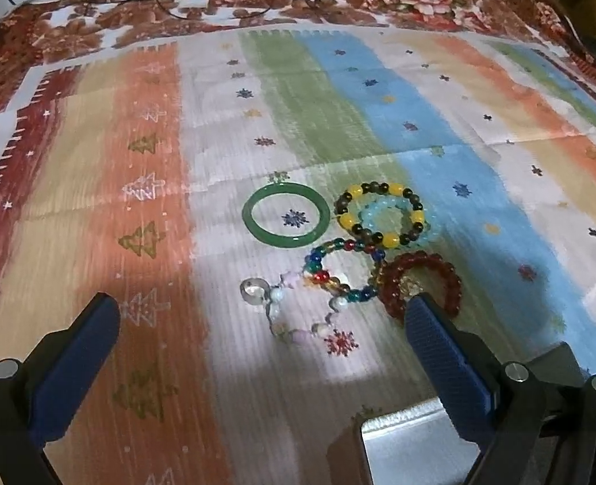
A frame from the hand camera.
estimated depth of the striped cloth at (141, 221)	28.9 centimeters.
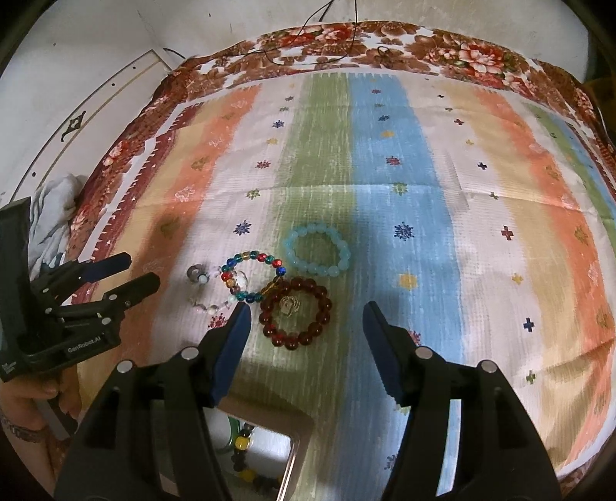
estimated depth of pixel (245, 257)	26.1 centimeters.
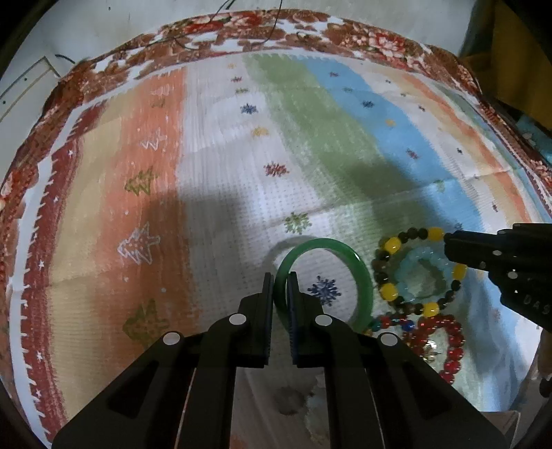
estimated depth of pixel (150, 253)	14.4 centimeters.
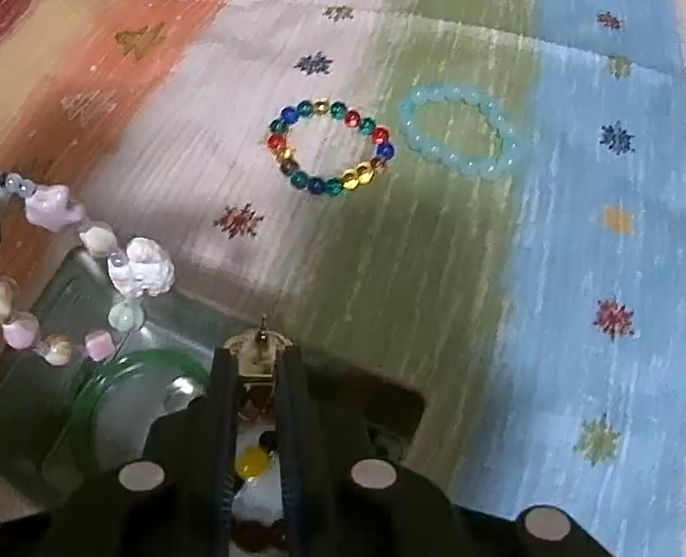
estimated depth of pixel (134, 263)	12.4 centimeters.
